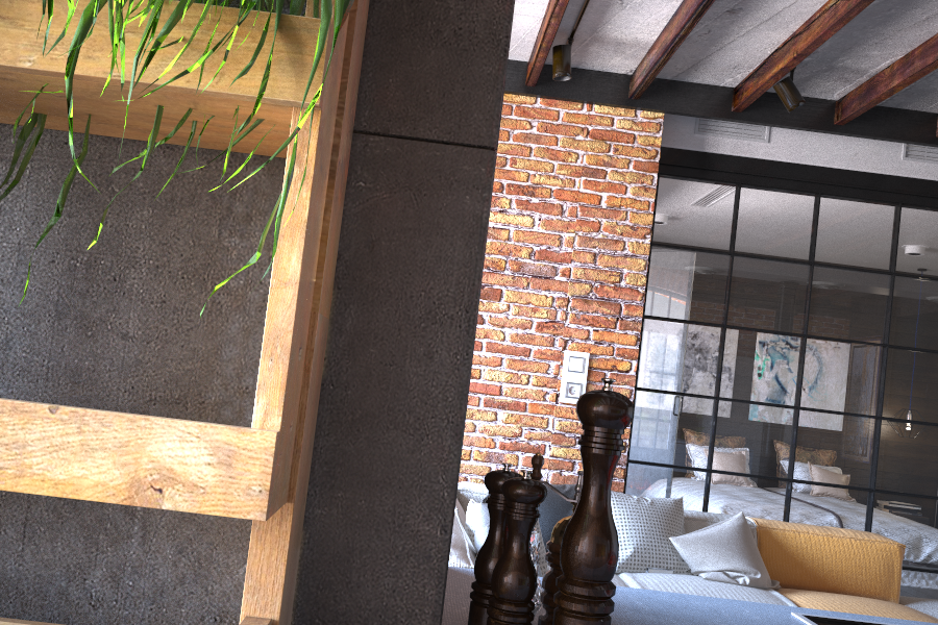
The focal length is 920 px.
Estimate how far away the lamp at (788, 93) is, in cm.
418.9
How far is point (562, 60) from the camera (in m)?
4.119
